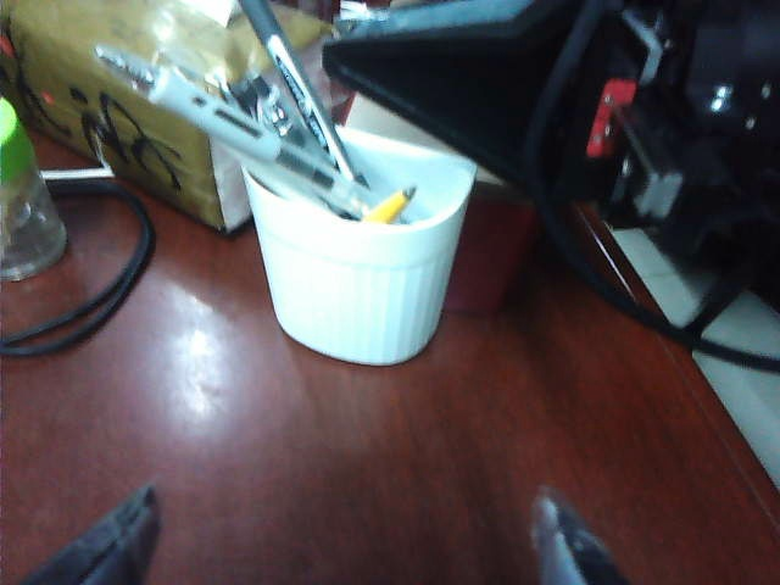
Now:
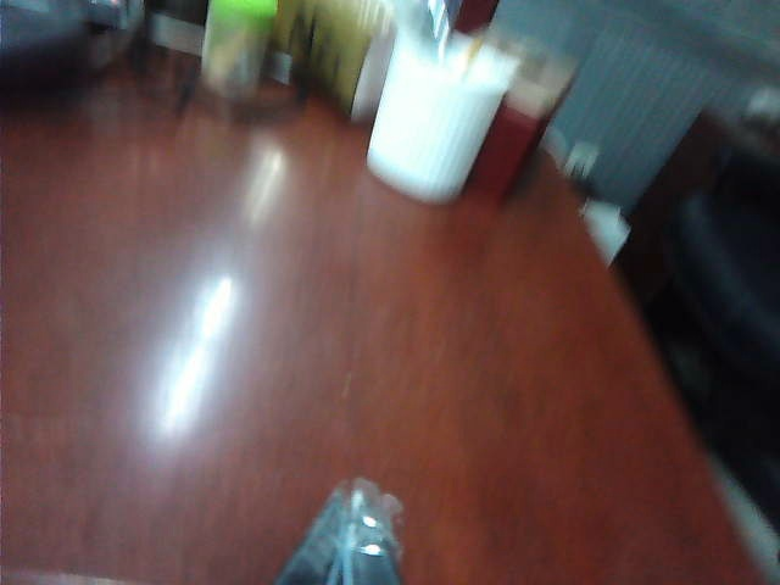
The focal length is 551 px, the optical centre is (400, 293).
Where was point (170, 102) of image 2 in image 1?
out of view
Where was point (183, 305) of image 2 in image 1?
out of view
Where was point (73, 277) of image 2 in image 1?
out of view
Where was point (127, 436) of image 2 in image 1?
out of view
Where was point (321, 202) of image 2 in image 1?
[224, 517]
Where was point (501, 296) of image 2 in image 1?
out of view
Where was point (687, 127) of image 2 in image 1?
out of view
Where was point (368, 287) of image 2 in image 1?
out of view
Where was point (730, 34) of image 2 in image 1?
out of view
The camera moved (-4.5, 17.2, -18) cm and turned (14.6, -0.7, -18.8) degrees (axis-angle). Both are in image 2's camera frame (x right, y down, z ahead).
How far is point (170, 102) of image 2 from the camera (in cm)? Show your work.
Same point in image 1: out of view, so can't triangulate
Depth by eye ≈ 40.7 cm
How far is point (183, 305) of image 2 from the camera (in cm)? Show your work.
Same point in image 1: out of view, so can't triangulate
Depth by eye ≈ 26.9 cm
